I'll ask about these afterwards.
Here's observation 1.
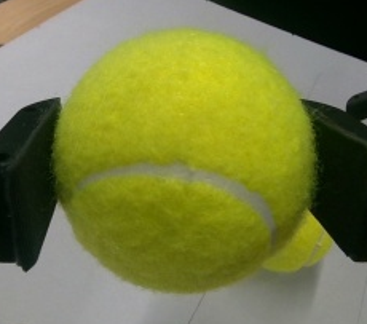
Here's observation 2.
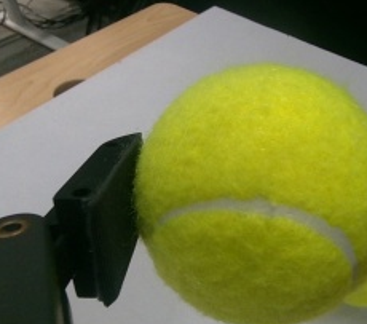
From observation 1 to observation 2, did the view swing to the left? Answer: yes
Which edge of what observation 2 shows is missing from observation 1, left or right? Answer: left
